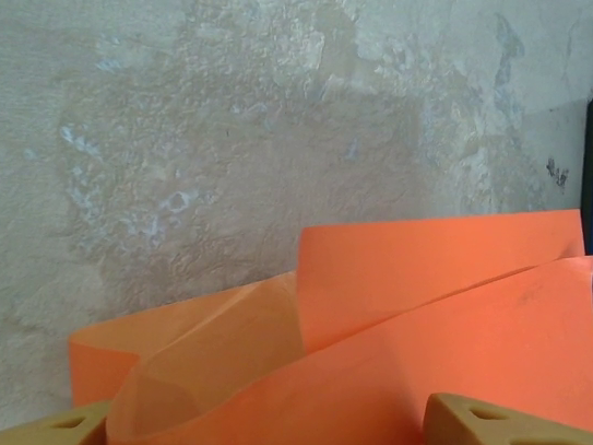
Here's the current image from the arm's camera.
How far back from the lens is the orange paper @ x=287, y=403, in cm? Tell me briefly. Answer: That's 7.6 centimetres.
Aligning with the orange paper @ x=287, y=403. Lateral correction? Vertical correction, in cm? Tell me briefly. Answer: About 0.3 centimetres right and 1.6 centimetres up.
